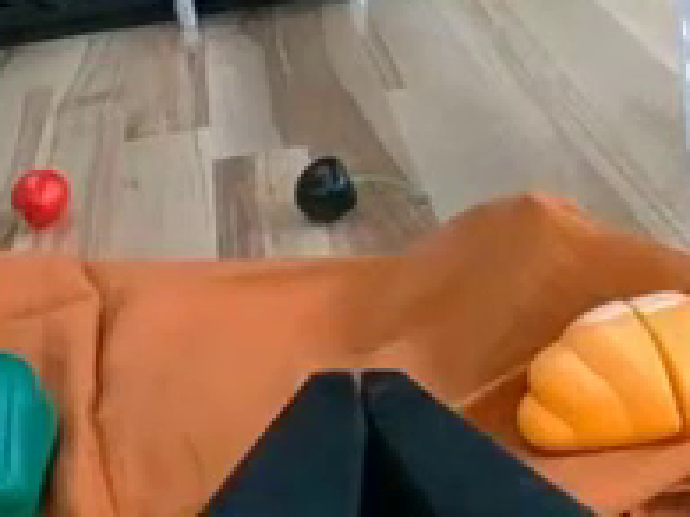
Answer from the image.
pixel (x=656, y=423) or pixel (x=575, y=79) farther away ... pixel (x=575, y=79)
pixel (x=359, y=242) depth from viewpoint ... 45.0 cm
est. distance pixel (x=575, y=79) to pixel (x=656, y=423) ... 28.4 cm
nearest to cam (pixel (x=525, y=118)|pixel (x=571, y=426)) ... pixel (x=571, y=426)
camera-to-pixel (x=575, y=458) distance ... 31.5 cm
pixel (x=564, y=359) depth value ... 31.8 cm
